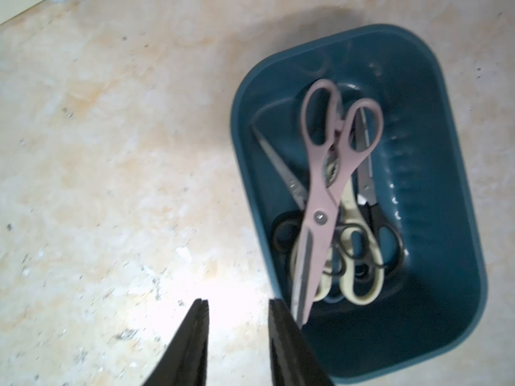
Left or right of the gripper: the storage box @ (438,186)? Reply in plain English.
The lateral correction needed for the storage box @ (438,186) is to the right.
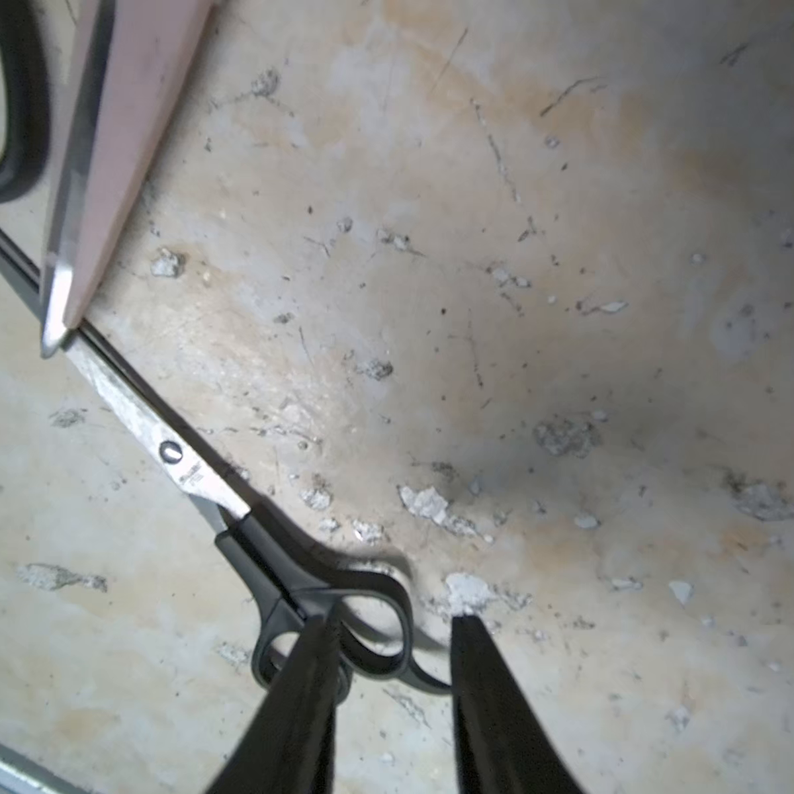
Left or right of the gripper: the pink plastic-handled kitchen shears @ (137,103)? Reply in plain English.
The lateral correction needed for the pink plastic-handled kitchen shears @ (137,103) is to the left.
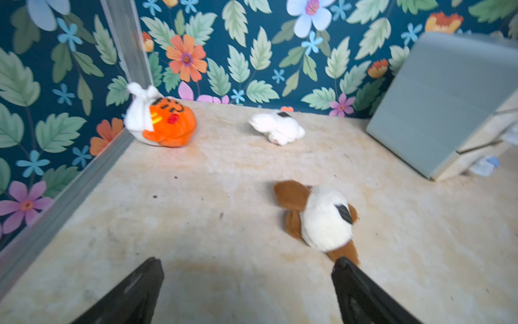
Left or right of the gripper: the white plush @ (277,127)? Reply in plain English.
The lateral correction needed for the white plush @ (277,127) is to the right.
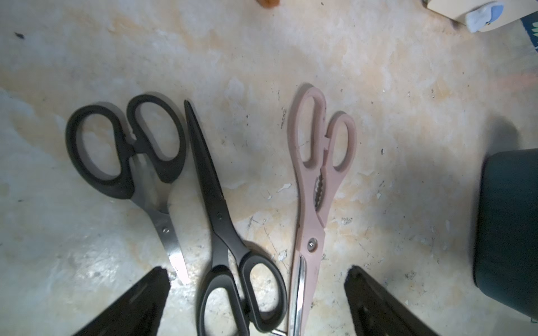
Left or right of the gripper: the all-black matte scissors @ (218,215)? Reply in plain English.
The lateral correction needed for the all-black matte scissors @ (218,215) is to the left.
